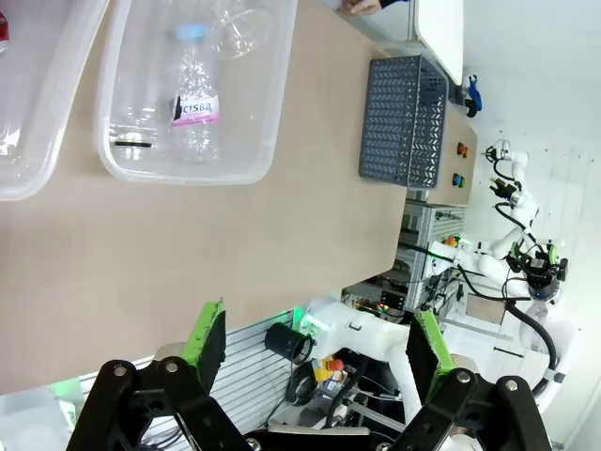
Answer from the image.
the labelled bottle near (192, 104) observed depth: 41 centimeters
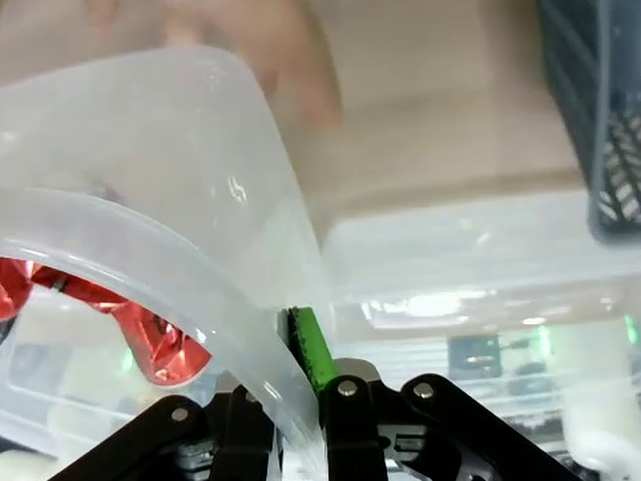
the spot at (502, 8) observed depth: 26 centimeters
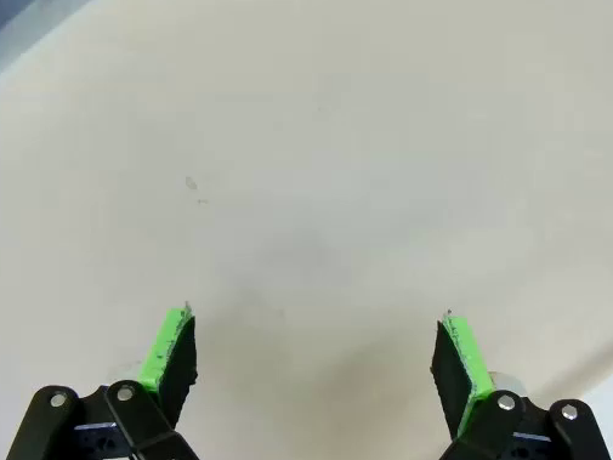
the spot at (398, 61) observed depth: 24 centimeters
